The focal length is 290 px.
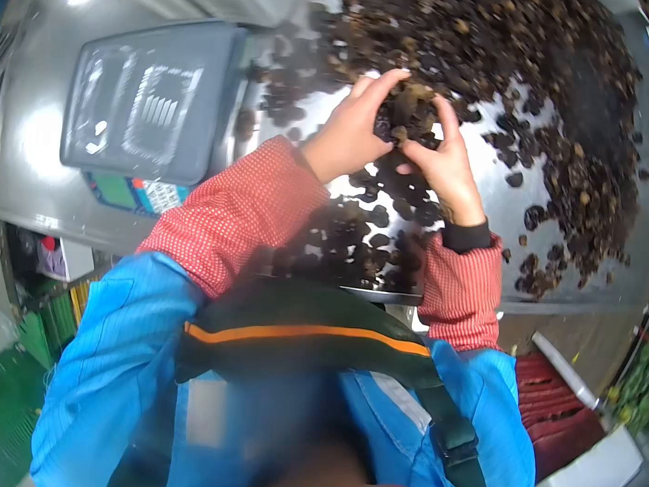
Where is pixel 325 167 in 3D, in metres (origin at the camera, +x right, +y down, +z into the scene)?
(0.001, -0.076, 0.281)

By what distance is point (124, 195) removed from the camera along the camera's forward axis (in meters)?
0.421

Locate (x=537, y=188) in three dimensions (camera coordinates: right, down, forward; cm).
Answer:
(41.6, -10.0, 44.0)

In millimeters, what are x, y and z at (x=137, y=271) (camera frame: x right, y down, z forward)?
(-167, 27, 218)

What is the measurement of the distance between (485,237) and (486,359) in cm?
14.3

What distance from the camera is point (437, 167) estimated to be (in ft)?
0.957

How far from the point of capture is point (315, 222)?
18.88 inches

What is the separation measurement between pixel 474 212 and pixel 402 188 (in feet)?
0.627

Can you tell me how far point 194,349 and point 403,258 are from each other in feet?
1.289

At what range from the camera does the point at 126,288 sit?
0.673 feet

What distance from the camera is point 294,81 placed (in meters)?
0.422

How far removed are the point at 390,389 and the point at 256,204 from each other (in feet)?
0.679

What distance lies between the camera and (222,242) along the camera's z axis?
0.890 feet

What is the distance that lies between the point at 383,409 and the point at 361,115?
10.54 inches

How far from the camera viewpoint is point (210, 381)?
0.153 meters

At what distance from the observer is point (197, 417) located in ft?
0.433

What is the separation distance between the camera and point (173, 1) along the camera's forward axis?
285 mm

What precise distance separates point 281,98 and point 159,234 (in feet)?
0.968
